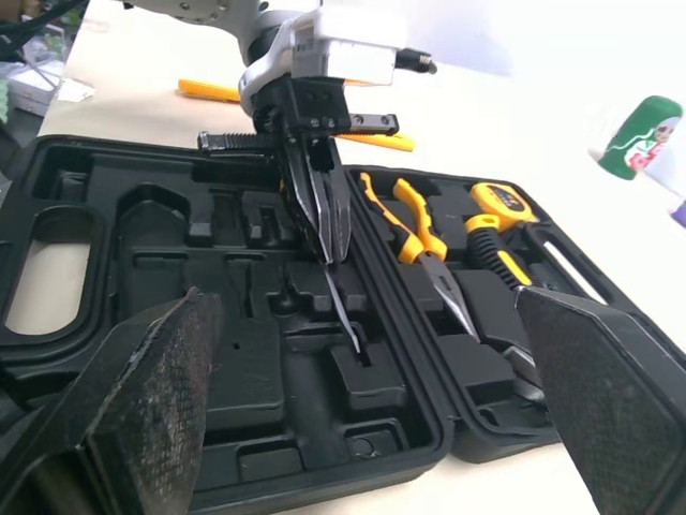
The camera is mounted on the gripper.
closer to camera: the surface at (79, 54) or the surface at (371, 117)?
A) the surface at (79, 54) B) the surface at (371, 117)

B

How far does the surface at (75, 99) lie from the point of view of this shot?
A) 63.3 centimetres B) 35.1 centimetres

B

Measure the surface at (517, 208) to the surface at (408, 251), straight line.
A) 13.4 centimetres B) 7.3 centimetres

A

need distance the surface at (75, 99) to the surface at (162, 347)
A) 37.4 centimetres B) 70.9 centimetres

A

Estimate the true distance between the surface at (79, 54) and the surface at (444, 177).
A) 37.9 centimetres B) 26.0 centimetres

A

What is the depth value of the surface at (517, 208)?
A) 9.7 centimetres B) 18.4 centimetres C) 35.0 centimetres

C

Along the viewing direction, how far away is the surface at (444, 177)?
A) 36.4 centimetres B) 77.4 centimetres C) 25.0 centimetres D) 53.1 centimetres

A

